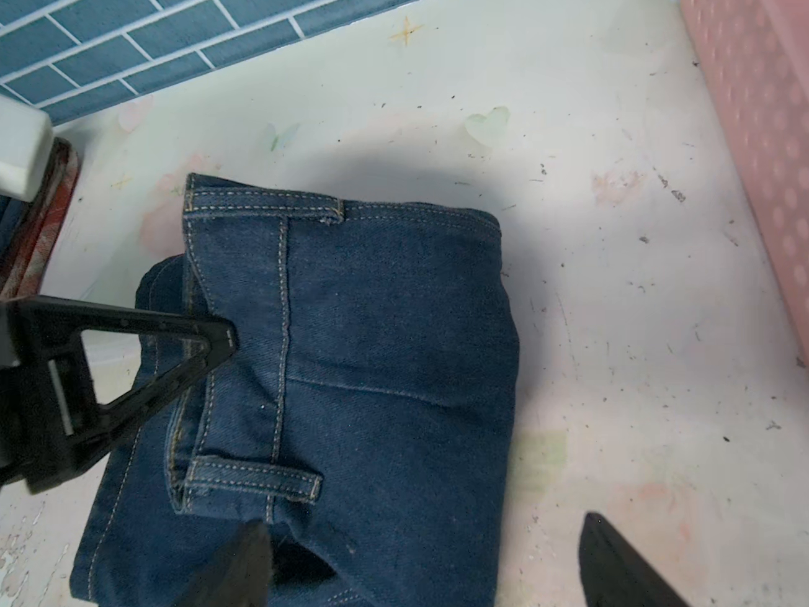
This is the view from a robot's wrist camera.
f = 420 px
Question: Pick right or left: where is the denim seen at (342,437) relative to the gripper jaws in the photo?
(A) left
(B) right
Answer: (A) left

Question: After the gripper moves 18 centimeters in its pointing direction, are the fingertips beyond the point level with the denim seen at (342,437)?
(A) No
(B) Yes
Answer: (B) Yes

